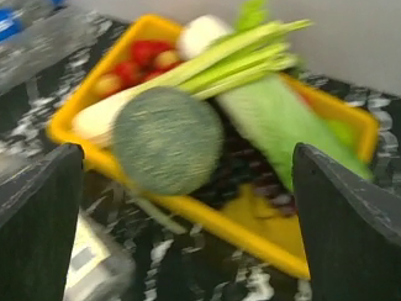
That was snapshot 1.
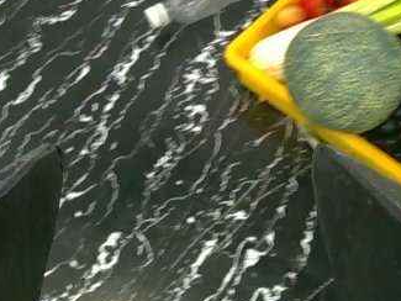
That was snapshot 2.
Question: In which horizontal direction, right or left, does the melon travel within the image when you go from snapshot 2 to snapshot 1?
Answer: Left.

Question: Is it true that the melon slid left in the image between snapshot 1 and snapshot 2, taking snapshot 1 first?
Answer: No.

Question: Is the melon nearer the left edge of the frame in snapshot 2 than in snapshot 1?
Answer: No.

